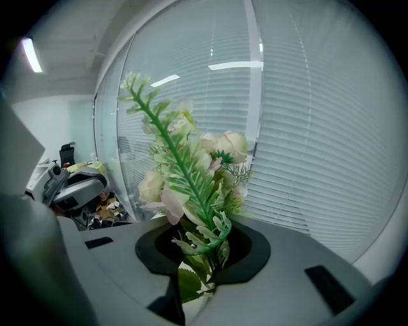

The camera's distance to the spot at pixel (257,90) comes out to 20.3 centimeters.
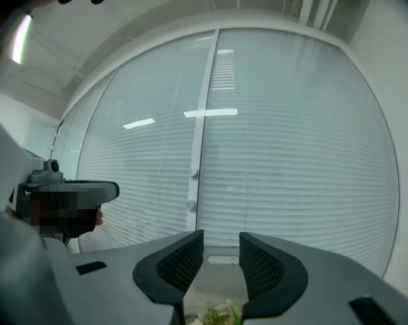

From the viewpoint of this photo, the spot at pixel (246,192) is 32.1 centimeters away.
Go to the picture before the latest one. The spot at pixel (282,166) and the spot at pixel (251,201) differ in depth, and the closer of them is the spot at pixel (282,166).
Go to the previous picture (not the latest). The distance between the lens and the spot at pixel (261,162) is 25.7 centimeters.
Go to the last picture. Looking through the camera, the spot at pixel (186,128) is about 45.0 centimeters away.
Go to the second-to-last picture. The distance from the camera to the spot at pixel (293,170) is 21.6 centimeters.
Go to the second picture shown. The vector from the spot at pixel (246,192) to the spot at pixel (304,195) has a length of 18.6 centimeters.
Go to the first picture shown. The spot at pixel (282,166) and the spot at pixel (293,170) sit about 3.4 centimeters from each other.
